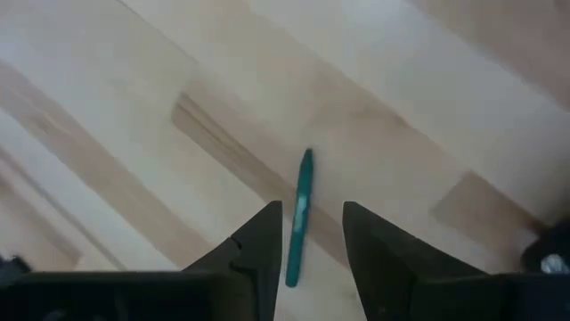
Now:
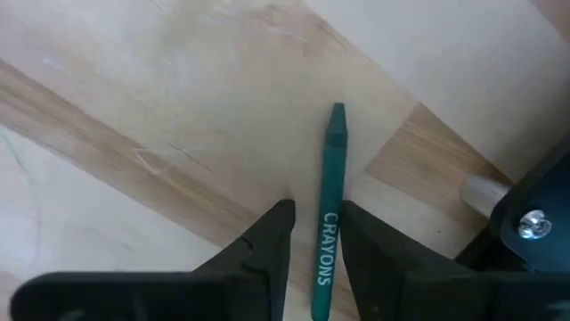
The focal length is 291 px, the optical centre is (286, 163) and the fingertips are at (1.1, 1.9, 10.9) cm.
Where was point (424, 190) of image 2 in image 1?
[476, 232]
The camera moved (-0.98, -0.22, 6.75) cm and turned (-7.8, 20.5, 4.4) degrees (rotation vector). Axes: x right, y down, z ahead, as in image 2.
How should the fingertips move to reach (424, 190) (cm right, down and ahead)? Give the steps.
In image 1: (476, 232)
Lens distortion: small
With the camera's turn undone = (476, 232) rotated by (7.8, -20.5, -4.4) degrees = (352, 175)
Parallax in x = 352 − 424 = -72 px
Pixels from centre = 352 − 286 = 66 px
Depth = (focal length × move right − pixels from centre × move ahead) / parallax = (291 × (-0.98) − 66 × 6.75) / (-72) = (-285.18 − 445.5) / (-72) = -730.68 / (-72) = 10.1 cm
Right of the camera = (x − centre x) × depth / focal length = (424 − 286) × 10.1 / 291 = 4.8 cm
Down from the camera = (y − centre y) × depth / focal length = (190 − 163) × 10.1 / 291 = 0.9 cm
Offset = (right, down, depth) − fingertips = (4.8, 0.9, 10.1) − (1.1, 1.9, 10.9) = (3.7, -1.0, -0.8) cm
Between the fingers? maybe
